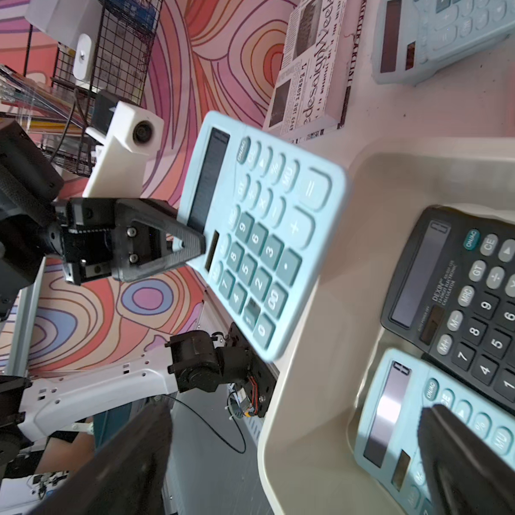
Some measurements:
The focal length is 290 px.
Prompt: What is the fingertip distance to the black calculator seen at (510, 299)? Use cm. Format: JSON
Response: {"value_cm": 20.1}

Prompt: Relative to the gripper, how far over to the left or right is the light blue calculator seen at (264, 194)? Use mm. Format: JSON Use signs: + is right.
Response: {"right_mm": -27}

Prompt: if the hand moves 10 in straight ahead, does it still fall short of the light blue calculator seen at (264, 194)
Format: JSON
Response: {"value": false}

